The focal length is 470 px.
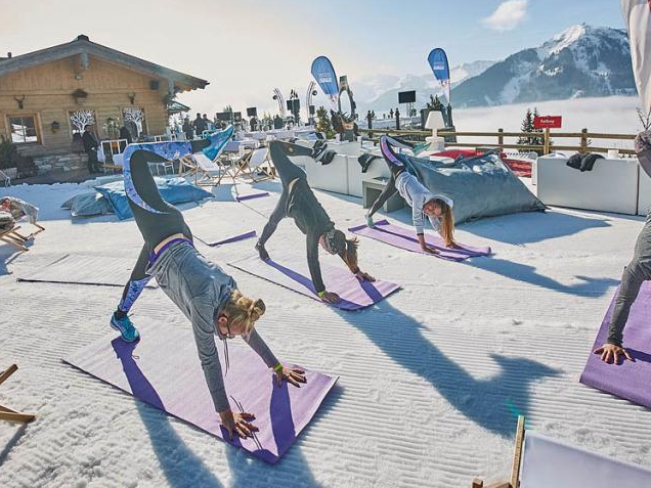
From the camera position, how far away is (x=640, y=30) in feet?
23.0

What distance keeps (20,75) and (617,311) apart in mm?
18538

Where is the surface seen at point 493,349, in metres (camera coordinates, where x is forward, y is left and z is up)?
(3.69, -1.33, -0.83)

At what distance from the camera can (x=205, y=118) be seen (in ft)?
80.0

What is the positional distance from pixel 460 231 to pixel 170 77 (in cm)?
1491

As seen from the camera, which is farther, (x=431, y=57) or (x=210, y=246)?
(x=431, y=57)

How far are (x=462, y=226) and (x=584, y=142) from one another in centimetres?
566

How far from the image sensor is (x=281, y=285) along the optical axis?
208 inches

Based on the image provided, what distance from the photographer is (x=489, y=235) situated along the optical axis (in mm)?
6949

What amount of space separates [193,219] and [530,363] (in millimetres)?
6961

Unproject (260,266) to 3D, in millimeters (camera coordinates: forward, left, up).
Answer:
(6001, 814, -281)

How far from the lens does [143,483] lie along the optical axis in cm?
251

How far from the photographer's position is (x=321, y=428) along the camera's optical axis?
2.88 metres

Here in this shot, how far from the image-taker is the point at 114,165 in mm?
16280

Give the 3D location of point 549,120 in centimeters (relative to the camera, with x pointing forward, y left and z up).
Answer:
(1451, -701, 388)

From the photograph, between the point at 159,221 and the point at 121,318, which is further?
the point at 121,318

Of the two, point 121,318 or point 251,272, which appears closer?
point 121,318

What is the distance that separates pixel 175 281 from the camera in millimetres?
2827

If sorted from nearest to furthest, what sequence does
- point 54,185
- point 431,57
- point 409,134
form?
point 54,185
point 409,134
point 431,57

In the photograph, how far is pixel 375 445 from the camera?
2.72 meters

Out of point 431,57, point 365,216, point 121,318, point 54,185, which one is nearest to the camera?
point 121,318

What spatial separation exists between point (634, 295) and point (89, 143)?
16894 mm

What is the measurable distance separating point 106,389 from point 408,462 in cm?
216
